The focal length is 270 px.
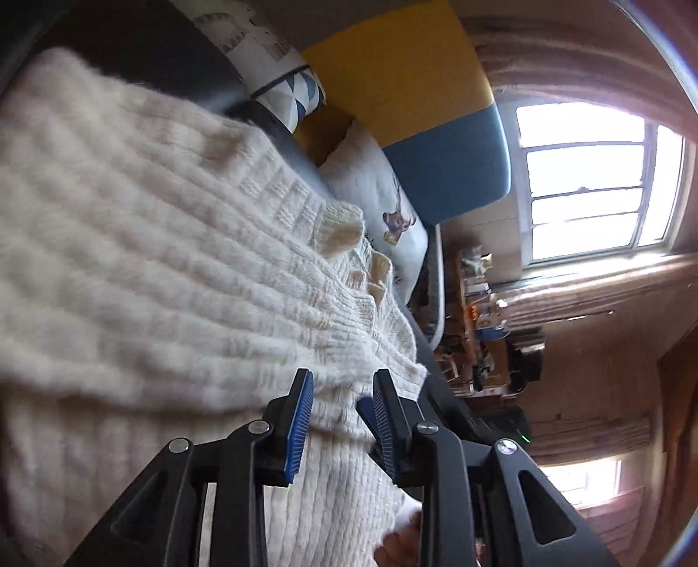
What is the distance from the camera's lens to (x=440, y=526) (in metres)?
0.04

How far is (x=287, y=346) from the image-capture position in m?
0.18

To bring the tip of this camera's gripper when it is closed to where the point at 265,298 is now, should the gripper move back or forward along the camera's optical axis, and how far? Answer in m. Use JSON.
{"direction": "forward", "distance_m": 0.043}

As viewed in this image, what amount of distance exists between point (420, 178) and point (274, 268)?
76.9cm

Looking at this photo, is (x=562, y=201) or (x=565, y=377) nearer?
(x=562, y=201)

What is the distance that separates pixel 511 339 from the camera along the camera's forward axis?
2210 mm

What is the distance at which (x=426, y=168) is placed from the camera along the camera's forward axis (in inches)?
29.57

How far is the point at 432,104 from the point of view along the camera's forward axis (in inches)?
22.56

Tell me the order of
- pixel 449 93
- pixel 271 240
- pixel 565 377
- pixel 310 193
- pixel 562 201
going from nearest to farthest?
pixel 271 240, pixel 310 193, pixel 449 93, pixel 562 201, pixel 565 377

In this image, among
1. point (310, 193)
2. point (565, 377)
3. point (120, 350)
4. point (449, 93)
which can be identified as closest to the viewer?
point (120, 350)

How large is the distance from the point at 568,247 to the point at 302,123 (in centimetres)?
170.0

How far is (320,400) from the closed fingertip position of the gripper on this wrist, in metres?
0.09

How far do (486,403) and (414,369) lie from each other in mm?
2719

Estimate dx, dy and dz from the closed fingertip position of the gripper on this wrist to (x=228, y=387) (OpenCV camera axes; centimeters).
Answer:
(-6.5, 1.2, 0.8)

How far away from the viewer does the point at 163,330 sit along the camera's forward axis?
4.37 inches

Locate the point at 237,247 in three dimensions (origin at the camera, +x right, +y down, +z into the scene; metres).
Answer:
(-0.067, -0.035, 0.158)

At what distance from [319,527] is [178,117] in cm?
33.6

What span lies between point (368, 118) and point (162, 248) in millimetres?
727

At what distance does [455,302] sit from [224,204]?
1.24m

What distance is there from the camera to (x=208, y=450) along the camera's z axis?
0.227 ft

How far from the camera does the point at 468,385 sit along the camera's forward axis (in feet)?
5.74

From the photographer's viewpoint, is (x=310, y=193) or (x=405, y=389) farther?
(x=405, y=389)

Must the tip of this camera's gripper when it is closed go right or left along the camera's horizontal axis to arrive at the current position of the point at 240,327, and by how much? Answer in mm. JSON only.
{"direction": "left", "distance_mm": 62}

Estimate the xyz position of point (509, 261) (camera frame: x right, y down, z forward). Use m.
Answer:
(1.024, -0.260, 1.416)

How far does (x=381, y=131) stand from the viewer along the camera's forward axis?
2.143 feet

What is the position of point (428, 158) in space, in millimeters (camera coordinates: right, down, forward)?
(265, -456, 721)

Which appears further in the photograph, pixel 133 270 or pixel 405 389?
pixel 405 389
